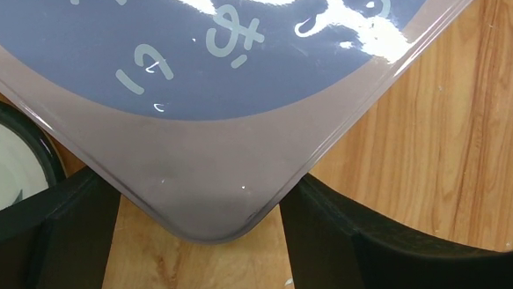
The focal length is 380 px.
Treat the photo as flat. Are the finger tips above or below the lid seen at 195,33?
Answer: below
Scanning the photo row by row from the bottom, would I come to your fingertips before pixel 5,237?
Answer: no
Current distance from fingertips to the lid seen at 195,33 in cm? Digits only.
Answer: 5.8
